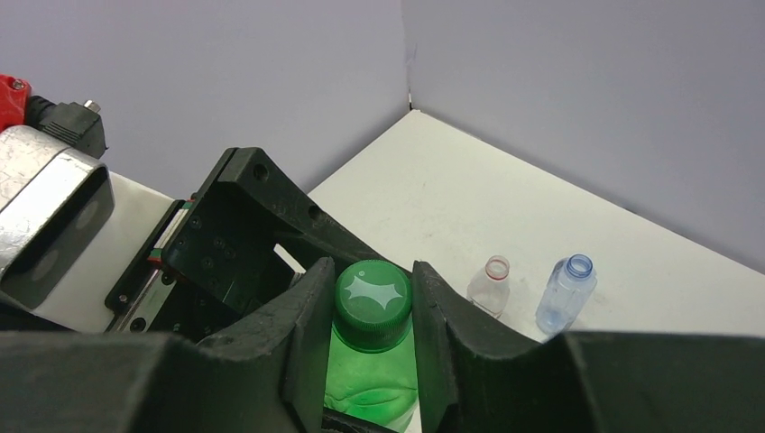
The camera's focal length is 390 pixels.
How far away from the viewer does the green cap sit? Roughly 0.142 m.
